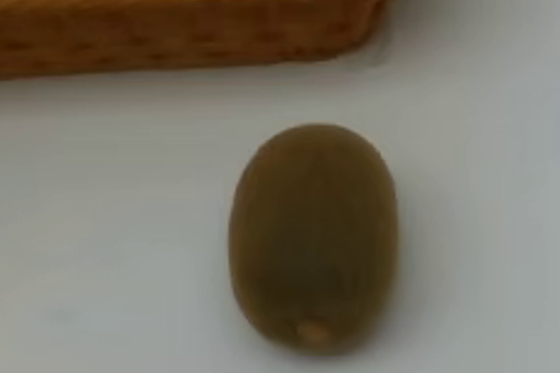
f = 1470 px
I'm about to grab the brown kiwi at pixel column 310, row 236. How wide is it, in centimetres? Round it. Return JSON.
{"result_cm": 5}
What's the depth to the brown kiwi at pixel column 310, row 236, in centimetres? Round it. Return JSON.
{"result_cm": 44}
